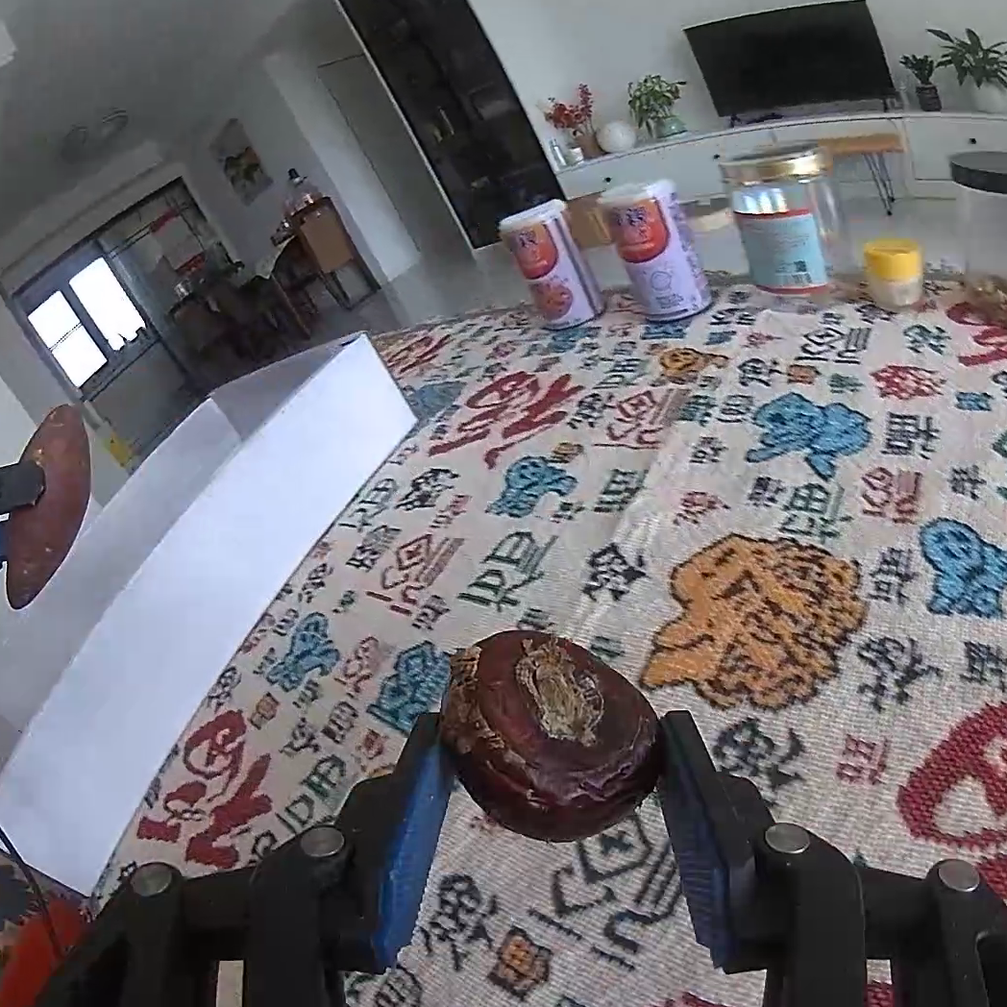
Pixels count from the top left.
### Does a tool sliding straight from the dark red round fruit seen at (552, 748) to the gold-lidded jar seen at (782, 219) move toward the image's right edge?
yes

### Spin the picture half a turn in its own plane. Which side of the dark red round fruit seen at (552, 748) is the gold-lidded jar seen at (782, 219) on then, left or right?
left

